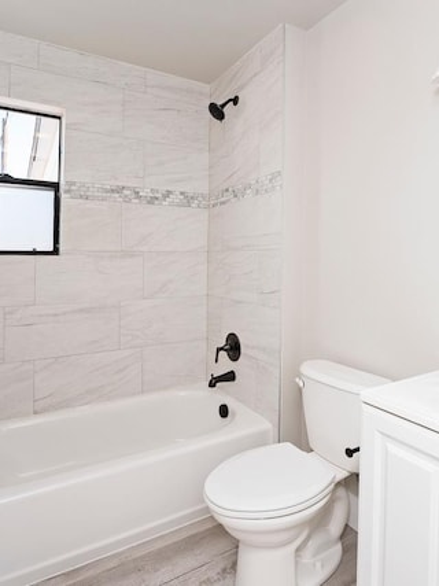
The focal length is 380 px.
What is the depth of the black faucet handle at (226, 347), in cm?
236.5
